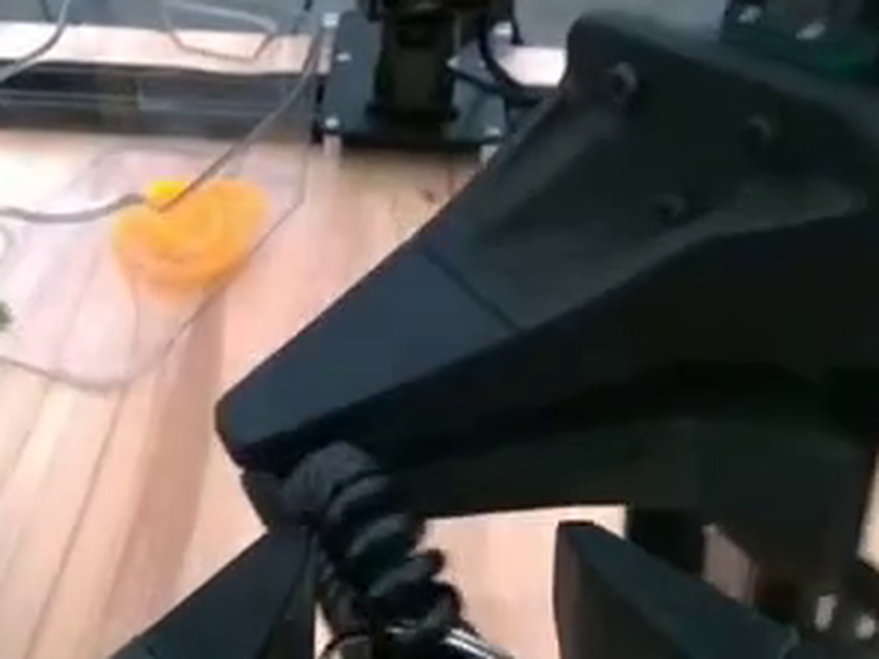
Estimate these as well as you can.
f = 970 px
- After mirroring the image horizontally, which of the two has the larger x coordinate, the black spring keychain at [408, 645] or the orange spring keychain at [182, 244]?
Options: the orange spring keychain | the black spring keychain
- the orange spring keychain
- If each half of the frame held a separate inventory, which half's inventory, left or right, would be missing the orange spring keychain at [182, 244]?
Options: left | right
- right
